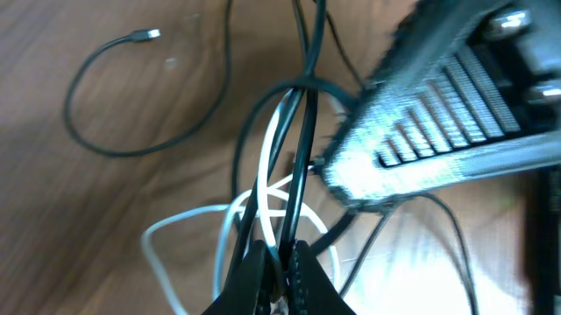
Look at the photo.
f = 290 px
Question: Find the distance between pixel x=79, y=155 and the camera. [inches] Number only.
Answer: 10.8

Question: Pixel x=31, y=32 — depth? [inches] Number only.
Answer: 12.3

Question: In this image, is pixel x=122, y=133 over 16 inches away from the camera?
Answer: nope

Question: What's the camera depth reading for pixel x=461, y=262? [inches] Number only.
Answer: 10.9

